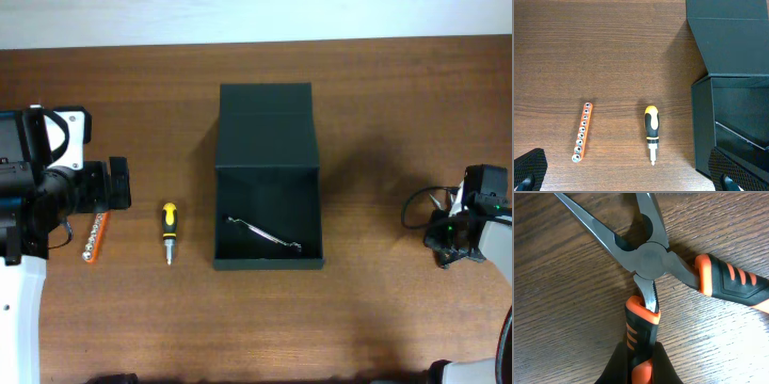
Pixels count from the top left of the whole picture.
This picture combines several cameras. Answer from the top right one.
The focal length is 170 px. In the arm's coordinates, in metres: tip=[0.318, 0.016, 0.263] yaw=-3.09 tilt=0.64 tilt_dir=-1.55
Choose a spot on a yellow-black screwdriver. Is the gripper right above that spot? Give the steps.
Yellow-black screwdriver: pixel (652, 130)
Where the gripper would land: (625, 135)
Offset right in the picture: about 0.054 m
Offset up in the picture: about 0.011 m
Picture right, in the arm's axes = (cos(yaw), sin(yaw)) = (cos(-3.09), sin(-3.09)) = (-0.999, -0.052)
Picture up, in the arm's axes = (-sin(yaw), cos(yaw)) = (0.052, -0.999)
Move = offset right * picture right + offset up * picture up = 0.054 * (-0.999, -0.052) + 0.011 * (0.052, -0.999) = (-0.053, -0.014) m
Goal = tip + move = (0.318, 0.016) + (-0.053, -0.014) = (0.265, 0.002) m
Distance to move = sqrt((-0.053)^2 + (-0.014)^2) = 0.055 m
Lined up (within 0.02 m)? 0.055 >= 0.02, so no
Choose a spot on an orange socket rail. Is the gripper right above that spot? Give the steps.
Orange socket rail: pixel (583, 131)
Where the gripper would land: (625, 135)
Offset right in the picture: about -0.085 m
Offset up in the picture: about 0.006 m
Picture right, in the arm's axes = (cos(yaw), sin(yaw)) = (cos(-3.09), sin(-3.09)) = (-0.999, -0.052)
Picture up, in the arm's axes = (-sin(yaw), cos(yaw)) = (0.052, -0.999)
Move = offset right * picture right + offset up * picture up = -0.085 * (-0.999, -0.052) + 0.006 * (0.052, -0.999) = (0.085, -0.002) m
Goal = tip + move = (0.318, 0.016) + (0.085, -0.002) = (0.403, 0.014) m
Distance to move = sqrt(0.085^2 + (-0.002)^2) = 0.085 m
Lined up (within 0.02 m)? 0.085 >= 0.02, so no
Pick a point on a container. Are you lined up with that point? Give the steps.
Container: pixel (702, 127)
Where the gripper would land: (625, 135)
Offset right in the picture: about 0.148 m
Offset up in the picture: about 0.016 m
Picture right, in the arm's axes = (cos(yaw), sin(yaw)) = (cos(-3.09), sin(-3.09)) = (-0.999, -0.052)
Picture up, in the arm's axes = (-sin(yaw), cos(yaw)) = (0.052, -0.999)
Move = offset right * picture right + offset up * picture up = 0.148 * (-0.999, -0.052) + 0.016 * (0.052, -0.999) = (-0.147, -0.024) m
Goal = tip + move = (0.318, 0.016) + (-0.147, -0.024) = (0.171, -0.008) m
Distance to move = sqrt((-0.147)^2 + (-0.024)^2) = 0.149 m
Lined up (within 0.02 m)? 0.149 >= 0.02, so no
